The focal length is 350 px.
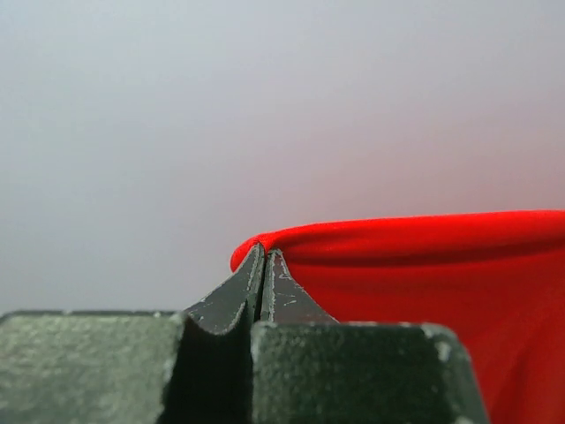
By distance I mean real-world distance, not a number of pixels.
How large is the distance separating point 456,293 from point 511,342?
5.2 centimetres

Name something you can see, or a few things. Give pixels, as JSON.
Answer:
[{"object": "red cloth", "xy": [424, 265]}]

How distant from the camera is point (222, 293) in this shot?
0.093 meters

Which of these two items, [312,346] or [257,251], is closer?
[312,346]

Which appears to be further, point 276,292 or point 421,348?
point 276,292

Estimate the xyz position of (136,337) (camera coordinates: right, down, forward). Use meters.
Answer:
(-0.014, 0.012, 0.032)

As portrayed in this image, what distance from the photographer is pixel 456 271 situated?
19.6cm

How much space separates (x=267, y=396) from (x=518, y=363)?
250 mm

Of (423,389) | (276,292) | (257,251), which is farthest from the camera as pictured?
(257,251)

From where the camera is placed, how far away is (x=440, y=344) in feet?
0.105

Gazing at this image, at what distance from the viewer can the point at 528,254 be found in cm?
19.7

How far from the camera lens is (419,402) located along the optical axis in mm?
29

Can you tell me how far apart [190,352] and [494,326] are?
227 mm

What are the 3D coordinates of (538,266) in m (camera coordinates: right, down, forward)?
(0.149, 0.030, 0.199)

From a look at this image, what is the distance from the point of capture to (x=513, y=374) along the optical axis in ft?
0.706

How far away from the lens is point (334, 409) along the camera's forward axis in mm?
29

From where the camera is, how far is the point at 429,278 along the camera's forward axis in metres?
0.196

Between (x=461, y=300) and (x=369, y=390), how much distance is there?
0.663 ft
